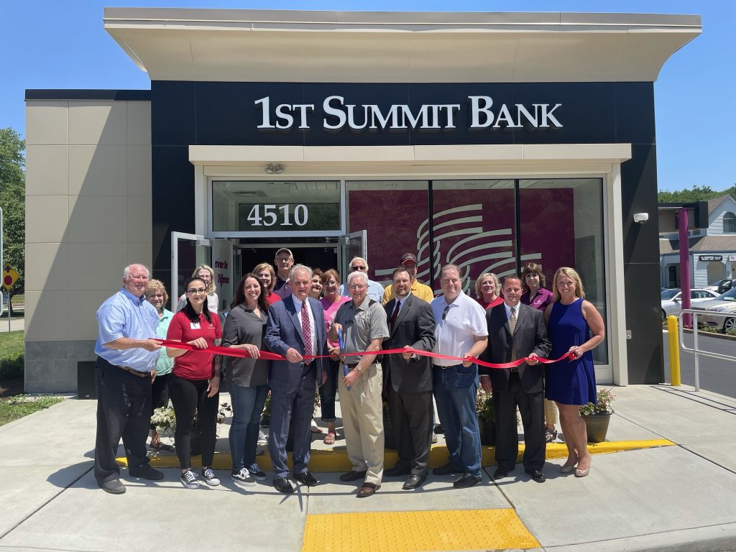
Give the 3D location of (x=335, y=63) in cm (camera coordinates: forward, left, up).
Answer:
(877, 54, 353)

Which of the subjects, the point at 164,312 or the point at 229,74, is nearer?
the point at 164,312

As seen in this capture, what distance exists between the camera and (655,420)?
685 cm

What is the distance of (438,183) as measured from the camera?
9.39m

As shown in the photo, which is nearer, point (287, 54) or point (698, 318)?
point (287, 54)

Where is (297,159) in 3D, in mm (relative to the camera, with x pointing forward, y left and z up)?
(8602, 1143, 1905)

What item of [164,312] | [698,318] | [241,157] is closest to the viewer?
[164,312]

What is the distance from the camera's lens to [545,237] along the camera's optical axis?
9484 millimetres

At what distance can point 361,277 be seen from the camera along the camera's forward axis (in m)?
4.91

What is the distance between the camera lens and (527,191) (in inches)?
374

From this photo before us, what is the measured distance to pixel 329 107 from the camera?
28.8 feet

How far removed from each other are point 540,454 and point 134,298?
414cm

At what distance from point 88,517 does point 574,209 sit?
338 inches

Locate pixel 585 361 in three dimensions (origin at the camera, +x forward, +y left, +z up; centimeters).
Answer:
(510, -210, -82)

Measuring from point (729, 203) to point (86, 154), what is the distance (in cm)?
4864

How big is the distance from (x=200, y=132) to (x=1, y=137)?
2154 inches

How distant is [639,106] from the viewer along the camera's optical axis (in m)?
9.19

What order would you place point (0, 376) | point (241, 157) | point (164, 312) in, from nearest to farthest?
1. point (164, 312)
2. point (241, 157)
3. point (0, 376)

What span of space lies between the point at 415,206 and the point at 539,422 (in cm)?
513

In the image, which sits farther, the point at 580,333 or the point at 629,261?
the point at 629,261

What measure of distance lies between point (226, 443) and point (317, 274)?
221cm

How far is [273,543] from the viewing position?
3961 mm

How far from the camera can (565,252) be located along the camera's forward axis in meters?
9.47
